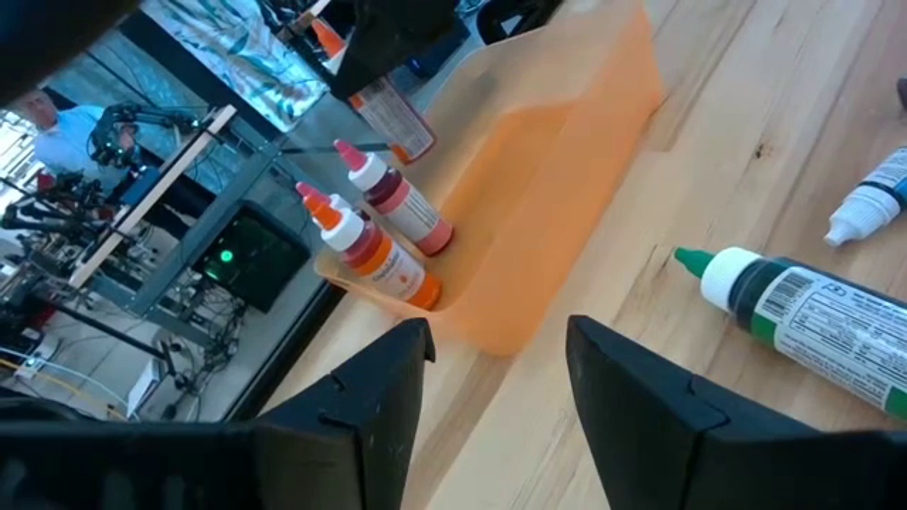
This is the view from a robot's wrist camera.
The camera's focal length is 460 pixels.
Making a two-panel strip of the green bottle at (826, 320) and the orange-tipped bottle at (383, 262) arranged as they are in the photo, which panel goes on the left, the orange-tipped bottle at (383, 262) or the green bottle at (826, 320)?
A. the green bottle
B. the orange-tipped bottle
B. the orange-tipped bottle
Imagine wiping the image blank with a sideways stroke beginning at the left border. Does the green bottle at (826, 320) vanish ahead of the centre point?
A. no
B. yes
A. no
